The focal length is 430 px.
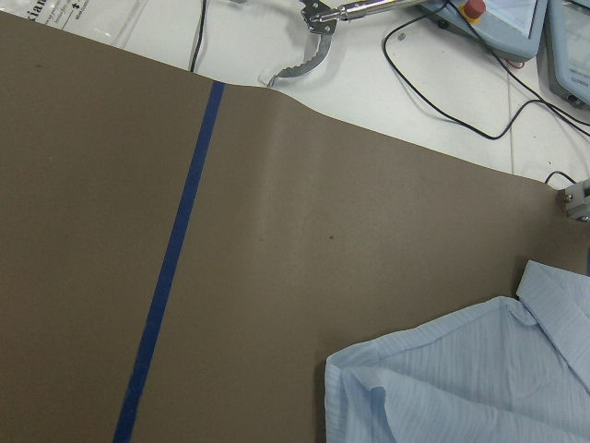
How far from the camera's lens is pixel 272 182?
357 millimetres

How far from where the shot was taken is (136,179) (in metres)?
0.32

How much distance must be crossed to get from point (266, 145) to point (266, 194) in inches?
1.79

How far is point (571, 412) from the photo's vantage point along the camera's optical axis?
369 mm

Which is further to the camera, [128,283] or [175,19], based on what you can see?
[175,19]

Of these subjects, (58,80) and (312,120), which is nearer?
(58,80)

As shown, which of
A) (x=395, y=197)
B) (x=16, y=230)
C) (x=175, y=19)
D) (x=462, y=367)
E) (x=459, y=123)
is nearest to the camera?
(x=16, y=230)

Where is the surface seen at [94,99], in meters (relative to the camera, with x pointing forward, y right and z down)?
(0.334, -0.157, -0.097)

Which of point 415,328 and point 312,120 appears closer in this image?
point 415,328

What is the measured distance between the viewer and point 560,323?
39.2 cm

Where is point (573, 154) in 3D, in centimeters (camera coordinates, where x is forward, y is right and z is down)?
(63.8, 41.6, -10.4)

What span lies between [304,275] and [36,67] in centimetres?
26.2

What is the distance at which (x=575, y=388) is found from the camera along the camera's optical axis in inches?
14.88

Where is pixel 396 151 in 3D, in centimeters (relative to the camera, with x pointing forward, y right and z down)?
(40.7, 9.6, -6.9)

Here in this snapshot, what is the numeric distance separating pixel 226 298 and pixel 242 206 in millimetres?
75

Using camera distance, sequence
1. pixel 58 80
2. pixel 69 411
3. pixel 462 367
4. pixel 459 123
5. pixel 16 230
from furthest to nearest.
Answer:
pixel 459 123 → pixel 462 367 → pixel 58 80 → pixel 16 230 → pixel 69 411

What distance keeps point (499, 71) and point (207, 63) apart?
441 millimetres

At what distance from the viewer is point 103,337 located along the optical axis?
0.28 meters

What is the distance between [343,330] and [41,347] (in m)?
0.21

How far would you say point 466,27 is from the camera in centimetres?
62.3

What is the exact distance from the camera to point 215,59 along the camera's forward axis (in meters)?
0.51

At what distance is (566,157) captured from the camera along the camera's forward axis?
63.2cm

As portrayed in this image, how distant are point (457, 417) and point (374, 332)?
0.09 m
